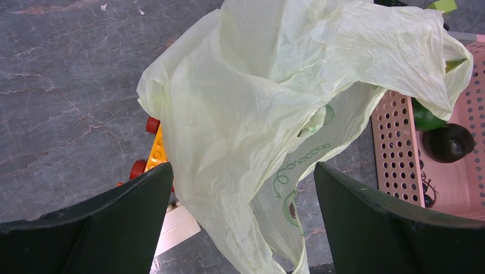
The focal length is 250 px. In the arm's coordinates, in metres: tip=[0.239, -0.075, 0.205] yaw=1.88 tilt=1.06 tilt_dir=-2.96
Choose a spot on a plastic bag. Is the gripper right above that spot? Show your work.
Plastic bag: at (261, 91)
Where the gripper would land: (224, 171)
Offset right in the image ≈ 0.028 m
Offset up in the image ≈ 0.069 m
Image right, in the arm's axes = (cos(yaw), sin(yaw)) = (cos(1.88), sin(1.88)) = (-0.304, 0.953)
Image up, in the arm's axes = (-sin(yaw), cos(yaw)) = (-0.953, -0.304)
Move = offset right × image right + offset up × image up = 0.028 × (-0.304, 0.953) + 0.069 × (-0.953, -0.304) = (-0.074, 0.006) m
Goal = tip + move = (0.239, -0.075) + (-0.074, 0.006) = (0.165, -0.069) m
Length of the move = √((-0.074)² + 0.006²) = 0.074 m
Lined up (within 0.02 m)? 0.074 ≥ 0.02, so no
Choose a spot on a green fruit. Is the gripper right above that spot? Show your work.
Green fruit: at (428, 122)
Where the gripper would land: (224, 171)
Offset right in the image ≈ 0.315 m
Offset up in the image ≈ 0.076 m
Image right, in the arm's axes = (cos(yaw), sin(yaw)) = (cos(1.88), sin(1.88)) = (-0.304, 0.953)
Image up, in the arm's axes = (-sin(yaw), cos(yaw)) = (-0.953, -0.304)
Move = offset right × image right + offset up × image up = 0.315 × (-0.304, 0.953) + 0.076 × (-0.953, -0.304) = (-0.168, 0.277) m
Goal = tip + move = (0.239, -0.075) + (-0.168, 0.277) = (0.071, 0.202) m
Length of the move = √((-0.168)² + 0.277²) = 0.324 m
Lined up (within 0.02 m)? 0.324 ≥ 0.02, so no
